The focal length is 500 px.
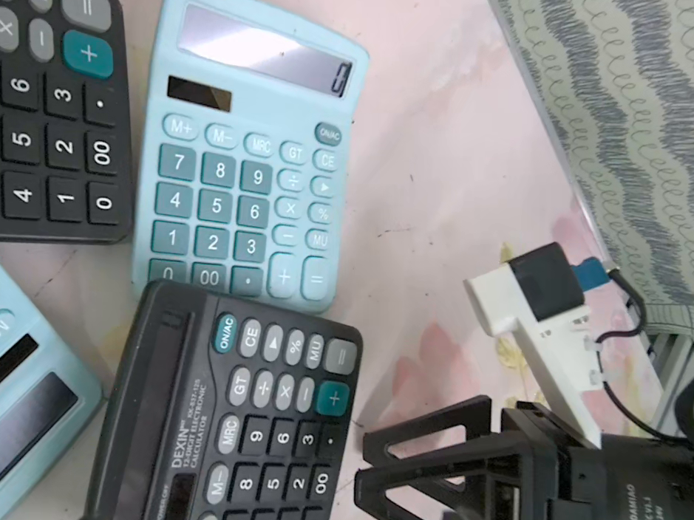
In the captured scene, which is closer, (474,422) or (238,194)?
(238,194)

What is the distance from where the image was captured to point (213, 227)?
0.804ft

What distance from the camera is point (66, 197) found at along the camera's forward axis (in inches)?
7.69

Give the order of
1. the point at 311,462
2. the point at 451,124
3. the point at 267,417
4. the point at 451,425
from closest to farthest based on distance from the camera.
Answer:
the point at 267,417 < the point at 311,462 < the point at 451,425 < the point at 451,124

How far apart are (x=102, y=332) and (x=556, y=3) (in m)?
0.47

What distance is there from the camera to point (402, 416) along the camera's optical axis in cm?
33.7

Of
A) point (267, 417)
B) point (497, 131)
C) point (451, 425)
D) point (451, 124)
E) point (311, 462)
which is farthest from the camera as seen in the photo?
point (497, 131)

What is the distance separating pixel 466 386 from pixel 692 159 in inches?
11.84

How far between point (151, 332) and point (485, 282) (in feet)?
0.54

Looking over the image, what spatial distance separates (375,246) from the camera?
0.34 meters

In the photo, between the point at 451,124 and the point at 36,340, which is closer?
the point at 36,340

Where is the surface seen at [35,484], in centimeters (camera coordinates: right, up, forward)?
(-13.6, -9.1, 19.8)

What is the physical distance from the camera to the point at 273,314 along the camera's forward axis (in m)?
0.25

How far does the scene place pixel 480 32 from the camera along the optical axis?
1.380 ft

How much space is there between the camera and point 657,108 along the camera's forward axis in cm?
48.6

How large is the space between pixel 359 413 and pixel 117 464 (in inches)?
6.50

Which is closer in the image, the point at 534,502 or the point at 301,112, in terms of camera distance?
the point at 534,502

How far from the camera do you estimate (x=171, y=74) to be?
226 millimetres

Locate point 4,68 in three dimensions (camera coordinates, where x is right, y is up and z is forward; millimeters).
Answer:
(-137, 72, 182)

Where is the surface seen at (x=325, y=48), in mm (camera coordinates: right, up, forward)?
(-13, 106, 268)

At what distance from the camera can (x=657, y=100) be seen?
0.48 meters

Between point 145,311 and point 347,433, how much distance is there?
0.15 meters

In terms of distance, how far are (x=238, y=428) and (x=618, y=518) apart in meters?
0.17
